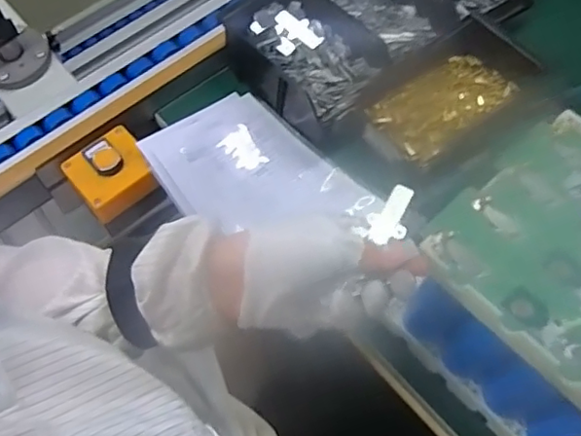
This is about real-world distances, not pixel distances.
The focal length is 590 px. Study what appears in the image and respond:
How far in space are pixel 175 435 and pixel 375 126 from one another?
1.288 ft

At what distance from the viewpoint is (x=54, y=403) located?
0.969 ft

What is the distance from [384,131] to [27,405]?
438 mm

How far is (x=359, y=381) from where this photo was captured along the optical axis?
0.803 m

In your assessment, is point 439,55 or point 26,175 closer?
point 26,175

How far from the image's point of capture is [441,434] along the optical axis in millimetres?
536

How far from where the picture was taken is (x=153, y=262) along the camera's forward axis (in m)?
0.379

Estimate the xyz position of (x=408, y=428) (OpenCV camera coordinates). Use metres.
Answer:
(0.143, 0.262, 0.768)

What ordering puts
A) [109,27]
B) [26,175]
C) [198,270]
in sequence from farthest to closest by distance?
1. [109,27]
2. [26,175]
3. [198,270]

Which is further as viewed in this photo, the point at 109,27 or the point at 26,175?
the point at 109,27

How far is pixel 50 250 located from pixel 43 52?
1.548 feet

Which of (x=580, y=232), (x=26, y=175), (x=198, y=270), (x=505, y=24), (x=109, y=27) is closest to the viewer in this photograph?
(x=198, y=270)

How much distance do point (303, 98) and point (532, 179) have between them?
0.251 metres

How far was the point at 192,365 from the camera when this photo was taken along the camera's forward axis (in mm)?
533

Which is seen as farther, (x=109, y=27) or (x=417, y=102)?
(x=109, y=27)

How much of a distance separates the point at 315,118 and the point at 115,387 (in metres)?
0.392

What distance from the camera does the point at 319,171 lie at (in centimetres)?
63.2

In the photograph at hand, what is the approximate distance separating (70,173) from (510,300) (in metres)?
0.412

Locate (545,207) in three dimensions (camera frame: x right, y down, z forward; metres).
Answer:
(0.183, -0.008, 0.455)

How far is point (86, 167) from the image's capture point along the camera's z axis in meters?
0.571

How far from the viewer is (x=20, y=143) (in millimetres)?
611

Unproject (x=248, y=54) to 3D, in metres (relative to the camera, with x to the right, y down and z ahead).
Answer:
(-0.048, -0.183, 0.653)

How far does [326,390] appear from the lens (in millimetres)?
804
